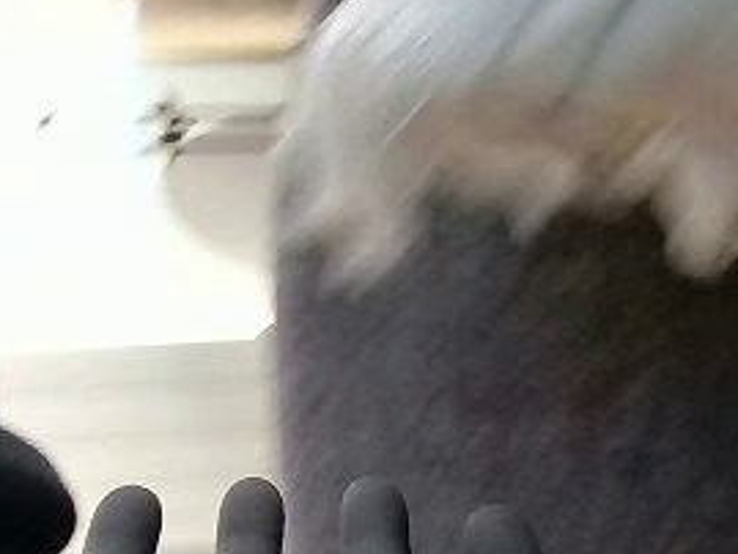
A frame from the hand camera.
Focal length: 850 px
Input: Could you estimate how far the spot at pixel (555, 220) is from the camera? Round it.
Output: The spot at pixel (555, 220) sits about 37 cm away.
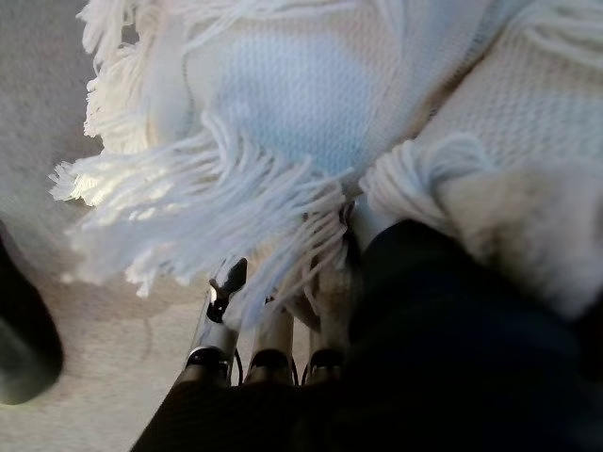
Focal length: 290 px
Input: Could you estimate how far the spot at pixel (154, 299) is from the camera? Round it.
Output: The spot at pixel (154, 299) sits about 27 cm away.
